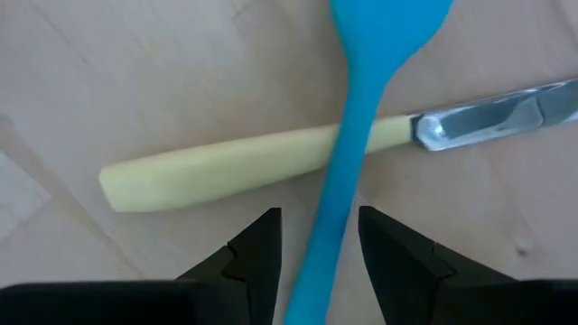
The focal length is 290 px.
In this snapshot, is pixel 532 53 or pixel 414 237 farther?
pixel 532 53

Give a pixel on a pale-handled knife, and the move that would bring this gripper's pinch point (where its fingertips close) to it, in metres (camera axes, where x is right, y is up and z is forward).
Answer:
(270,162), offset (-0.017, 0.020, -0.011)

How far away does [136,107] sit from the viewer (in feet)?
0.343

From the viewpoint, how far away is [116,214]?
0.115 meters

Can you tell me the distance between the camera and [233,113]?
10.6 centimetres

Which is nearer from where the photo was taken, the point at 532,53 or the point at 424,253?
the point at 424,253

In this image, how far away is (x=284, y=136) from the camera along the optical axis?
0.324 feet

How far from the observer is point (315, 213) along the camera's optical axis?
0.117 m

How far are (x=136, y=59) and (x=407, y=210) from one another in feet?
0.381

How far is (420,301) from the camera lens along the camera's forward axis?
0.211 feet

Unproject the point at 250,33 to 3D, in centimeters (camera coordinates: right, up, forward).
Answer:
(-1.4, 4.5, 9.9)

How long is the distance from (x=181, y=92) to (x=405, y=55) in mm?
75

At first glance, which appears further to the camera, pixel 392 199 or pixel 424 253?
pixel 392 199

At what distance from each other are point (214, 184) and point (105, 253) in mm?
62

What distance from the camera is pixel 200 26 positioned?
0.098 metres

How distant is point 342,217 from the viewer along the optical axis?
0.103 metres

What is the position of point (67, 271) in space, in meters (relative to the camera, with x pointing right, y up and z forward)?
(-0.094, -0.044, 0.121)

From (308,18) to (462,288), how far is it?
0.089 m
